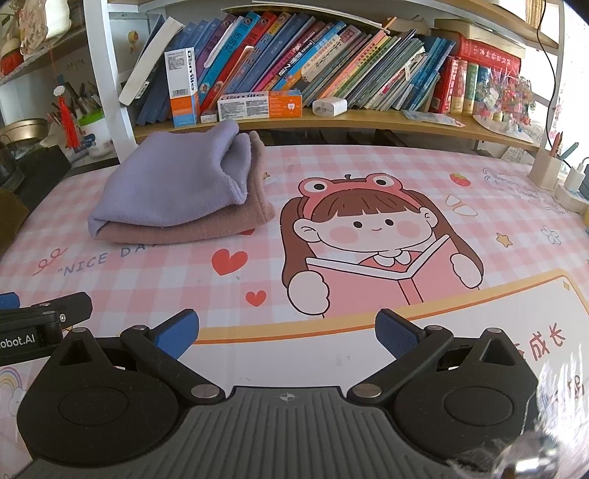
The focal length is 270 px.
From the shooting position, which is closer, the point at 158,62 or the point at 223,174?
the point at 223,174

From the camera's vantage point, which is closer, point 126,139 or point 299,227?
point 299,227

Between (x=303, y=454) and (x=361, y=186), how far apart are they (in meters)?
0.335

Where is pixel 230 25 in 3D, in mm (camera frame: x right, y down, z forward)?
(-94, -380, 356)

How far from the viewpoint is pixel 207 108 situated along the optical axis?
456 mm

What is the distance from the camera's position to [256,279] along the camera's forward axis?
233mm

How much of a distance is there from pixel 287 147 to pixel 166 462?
1.463ft

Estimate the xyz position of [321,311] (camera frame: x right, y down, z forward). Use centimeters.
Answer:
(2.8, 5.1, 20.8)

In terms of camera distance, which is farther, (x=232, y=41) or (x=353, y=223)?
(x=232, y=41)

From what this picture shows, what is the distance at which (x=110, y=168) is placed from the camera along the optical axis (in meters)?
0.433

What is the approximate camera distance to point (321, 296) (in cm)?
21.8

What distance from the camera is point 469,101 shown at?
492 millimetres

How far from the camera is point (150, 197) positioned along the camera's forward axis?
10.05 inches

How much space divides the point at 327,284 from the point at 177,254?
14.7 centimetres

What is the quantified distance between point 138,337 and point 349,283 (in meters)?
0.183

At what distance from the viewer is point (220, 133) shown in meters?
0.333

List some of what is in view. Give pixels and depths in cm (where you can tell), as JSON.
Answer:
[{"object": "bookshelf", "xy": [331, 74], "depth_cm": 43.9}, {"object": "folded lilac cloth", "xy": [173, 184], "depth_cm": 26.7}, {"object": "folded dusty-pink cloth", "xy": [191, 228], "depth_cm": 25.8}, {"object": "pen cup", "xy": [549, 170]}, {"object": "pink checked table mat", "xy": [368, 158], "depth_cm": 39.9}]

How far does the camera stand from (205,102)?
1.487 ft
